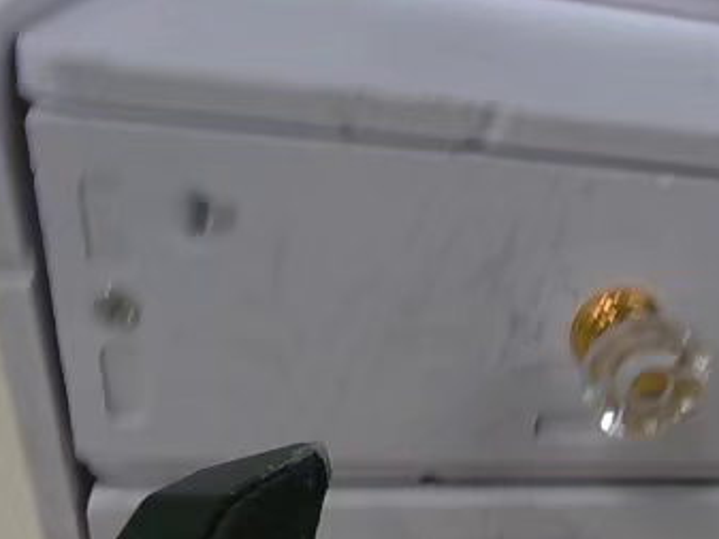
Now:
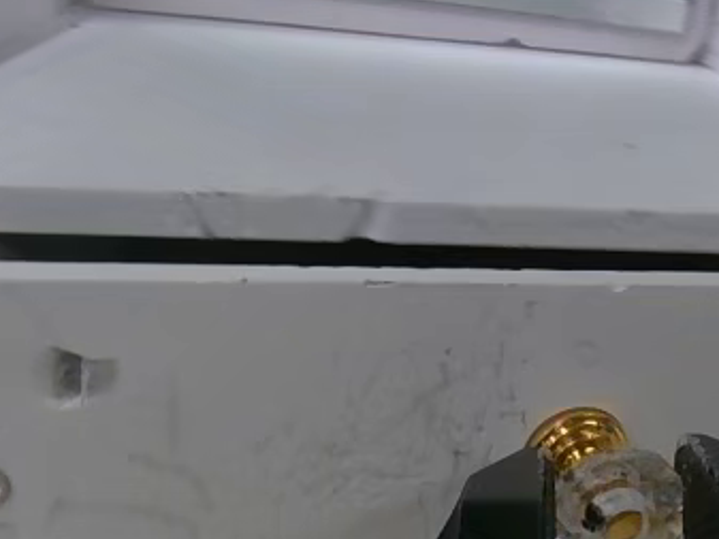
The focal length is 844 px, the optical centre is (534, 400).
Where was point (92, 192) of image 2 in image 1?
[251, 81]
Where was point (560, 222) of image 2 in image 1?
[655, 138]
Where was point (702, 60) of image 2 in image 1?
out of view
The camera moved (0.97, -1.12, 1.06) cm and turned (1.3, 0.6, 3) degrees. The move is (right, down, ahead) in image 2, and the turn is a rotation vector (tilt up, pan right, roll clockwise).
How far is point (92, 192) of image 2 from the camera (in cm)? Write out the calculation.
Match in image 1: (251, 81)
Lens distortion: small
Without the rotation = (251, 81) rotated by (-1.3, -0.6, -3) degrees = (228, 117)
Disparity in x = 228 − 92 = 136 px
Pixels from centre = 228 − 534 = -306 px
Depth = (focal length × move right − pixels from centre × move ahead) / disparity = (844 × 0.97 − (-306) × 1.06) / 136 = (818.68 − (-324.36)) / 136 = 1143.04 / 136 = 8.4 cm
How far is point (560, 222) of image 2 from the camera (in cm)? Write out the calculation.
Match in image 1: (655, 138)
Lens distortion: small
Without the rotation = (655, 138) rotated by (-1.3, -0.6, -3) degrees = (632, 154)
Disparity in x = 632 − 560 = 72 px
Pixels from centre = 632 − 534 = 98 px
Depth = (focal length × move right − pixels from centre × move ahead) / disparity = (844 × 0.97 − 98 × 1.06) / 72 = (818.68 − 103.88) / 72 = 714.8 / 72 = 9.9 cm
